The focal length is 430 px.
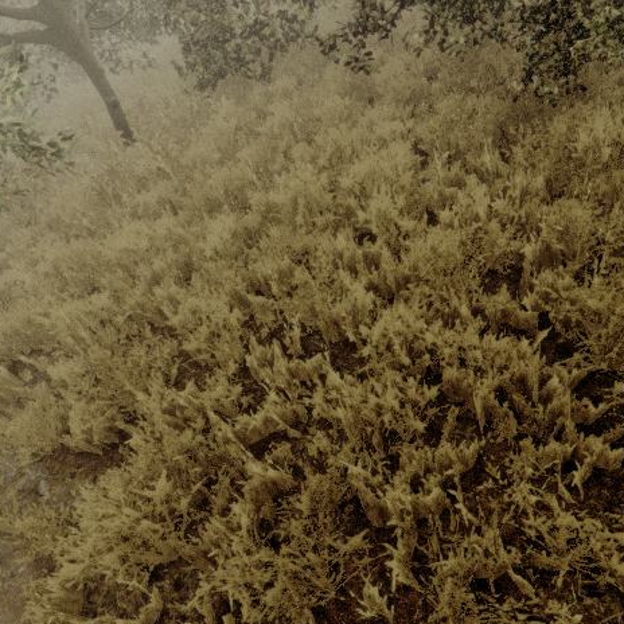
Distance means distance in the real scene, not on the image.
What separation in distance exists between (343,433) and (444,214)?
2.26 m

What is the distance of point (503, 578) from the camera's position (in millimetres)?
2071

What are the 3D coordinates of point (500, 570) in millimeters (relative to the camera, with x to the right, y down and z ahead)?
(934, 1284, 2033)

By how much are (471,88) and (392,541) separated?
5602mm

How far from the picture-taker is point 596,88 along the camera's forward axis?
4659mm

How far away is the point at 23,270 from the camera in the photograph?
545 cm

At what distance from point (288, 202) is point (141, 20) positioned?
7.62 metres

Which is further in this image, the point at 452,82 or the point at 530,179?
the point at 452,82

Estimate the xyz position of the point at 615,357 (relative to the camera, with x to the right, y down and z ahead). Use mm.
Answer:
(1784, 274, 2512)

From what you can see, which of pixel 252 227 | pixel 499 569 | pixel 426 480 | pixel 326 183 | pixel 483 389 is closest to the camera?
pixel 499 569

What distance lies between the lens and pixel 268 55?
29.8 feet

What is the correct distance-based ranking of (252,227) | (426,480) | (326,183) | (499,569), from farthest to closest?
(252,227) → (326,183) → (426,480) → (499,569)

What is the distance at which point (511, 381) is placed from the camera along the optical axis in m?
2.63

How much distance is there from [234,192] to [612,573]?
5113mm

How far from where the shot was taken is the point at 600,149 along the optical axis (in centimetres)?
371

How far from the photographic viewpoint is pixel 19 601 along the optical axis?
2.71 meters

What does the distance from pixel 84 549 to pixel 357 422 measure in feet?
5.46

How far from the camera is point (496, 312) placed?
3.05m

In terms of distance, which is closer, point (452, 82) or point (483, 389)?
point (483, 389)

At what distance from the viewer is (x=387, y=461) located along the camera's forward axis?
255 cm

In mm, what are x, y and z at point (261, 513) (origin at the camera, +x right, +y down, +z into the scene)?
(-302, 1209, 2491)

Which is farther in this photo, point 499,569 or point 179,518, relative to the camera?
point 179,518

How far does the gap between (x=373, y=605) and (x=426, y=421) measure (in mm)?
1166
